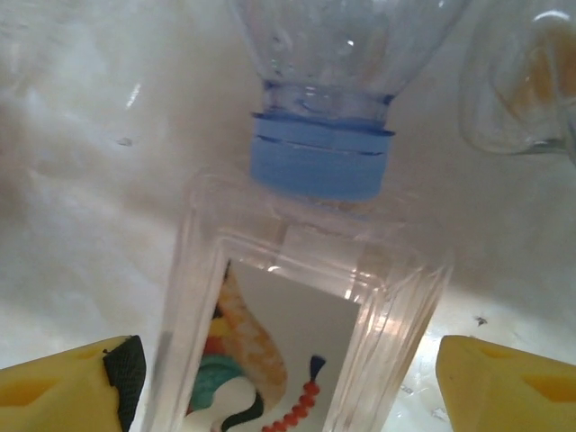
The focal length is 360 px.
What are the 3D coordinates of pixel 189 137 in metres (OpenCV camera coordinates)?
(-0.035, -0.029, 0.125)

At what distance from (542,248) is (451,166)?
37 millimetres

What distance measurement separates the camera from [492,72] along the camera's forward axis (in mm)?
98

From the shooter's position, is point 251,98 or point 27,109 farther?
point 27,109

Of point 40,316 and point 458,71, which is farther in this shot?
point 40,316

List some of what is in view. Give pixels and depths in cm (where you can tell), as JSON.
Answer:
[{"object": "square clear bottle", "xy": [288, 342]}, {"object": "blue cap", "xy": [319, 162], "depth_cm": 7.4}]

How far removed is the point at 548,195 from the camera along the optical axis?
0.334ft

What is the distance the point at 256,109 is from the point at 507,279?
0.318 ft

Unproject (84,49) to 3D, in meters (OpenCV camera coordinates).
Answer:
(-0.074, -0.062, 0.128)

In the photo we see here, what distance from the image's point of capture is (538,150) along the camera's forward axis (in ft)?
0.328

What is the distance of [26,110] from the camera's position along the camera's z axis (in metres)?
0.140

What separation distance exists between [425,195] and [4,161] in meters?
0.169

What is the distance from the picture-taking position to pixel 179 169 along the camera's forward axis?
0.424 feet

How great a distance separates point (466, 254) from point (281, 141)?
0.242ft

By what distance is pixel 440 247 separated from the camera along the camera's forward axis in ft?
0.370

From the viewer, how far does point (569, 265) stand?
105 millimetres

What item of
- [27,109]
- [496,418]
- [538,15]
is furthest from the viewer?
[27,109]

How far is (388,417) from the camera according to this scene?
5.17 inches
